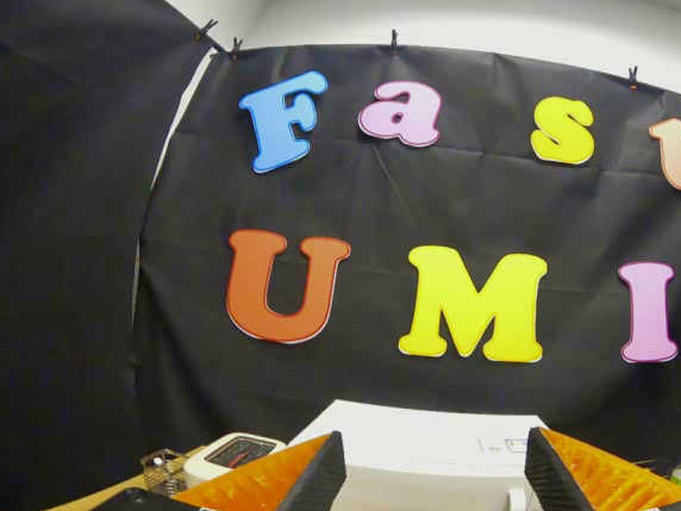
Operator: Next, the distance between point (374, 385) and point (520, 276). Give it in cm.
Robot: 47.2 cm.
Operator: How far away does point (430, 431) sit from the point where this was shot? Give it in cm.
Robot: 56.5 cm.
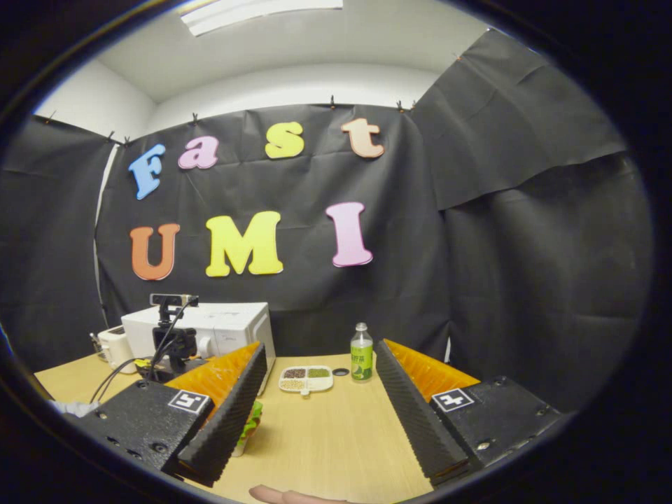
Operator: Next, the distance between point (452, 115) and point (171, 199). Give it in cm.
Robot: 134.8 cm.
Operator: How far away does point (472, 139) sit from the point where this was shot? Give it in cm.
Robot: 61.9 cm.
